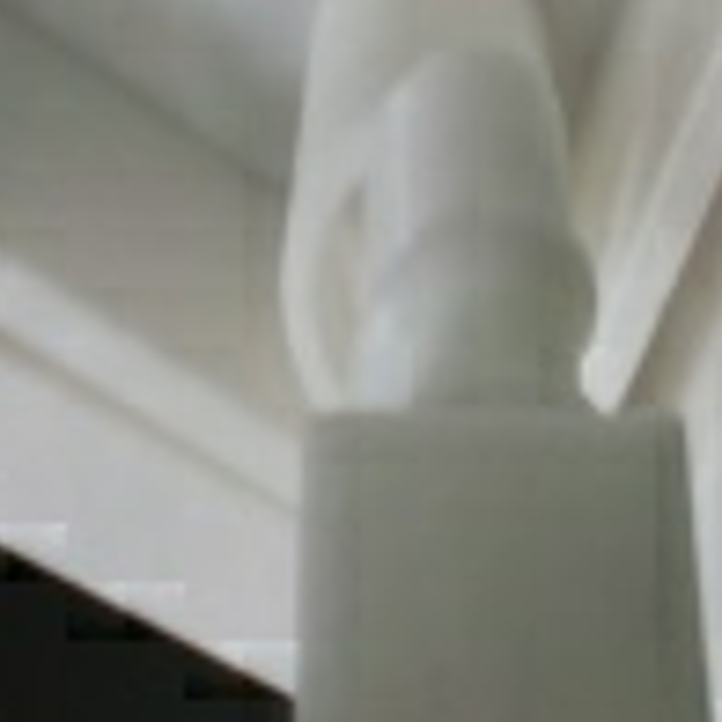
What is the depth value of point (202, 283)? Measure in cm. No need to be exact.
Approximately 15 cm.
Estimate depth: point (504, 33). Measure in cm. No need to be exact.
Approximately 14 cm.
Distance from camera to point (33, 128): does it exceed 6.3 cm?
Yes.
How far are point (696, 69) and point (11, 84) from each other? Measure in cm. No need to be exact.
Approximately 8 cm.
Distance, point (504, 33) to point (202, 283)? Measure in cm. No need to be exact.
Approximately 4 cm.
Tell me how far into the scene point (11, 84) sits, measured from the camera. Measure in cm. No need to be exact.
Approximately 15 cm.
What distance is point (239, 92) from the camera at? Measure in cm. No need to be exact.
Approximately 15 cm.
